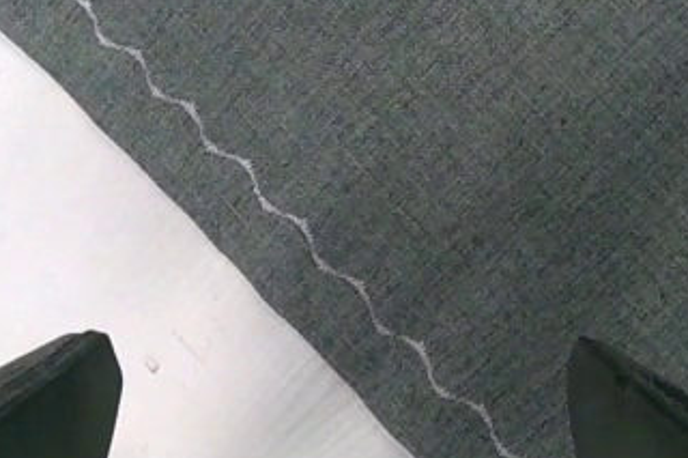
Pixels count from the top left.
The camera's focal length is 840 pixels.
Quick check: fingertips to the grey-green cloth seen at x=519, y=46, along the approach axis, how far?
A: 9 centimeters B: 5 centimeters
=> A
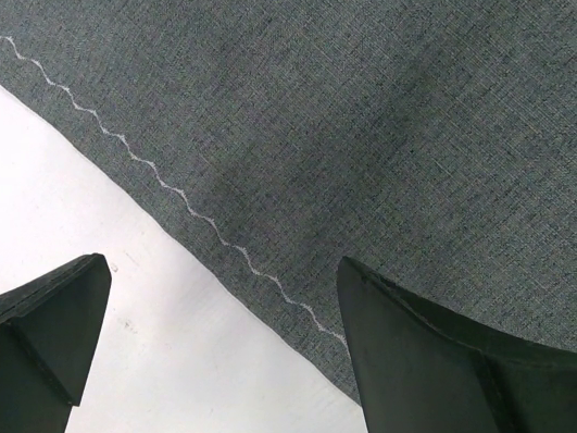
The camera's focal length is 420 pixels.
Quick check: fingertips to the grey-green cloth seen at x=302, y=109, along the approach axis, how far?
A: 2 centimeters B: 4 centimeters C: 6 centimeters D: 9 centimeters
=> D
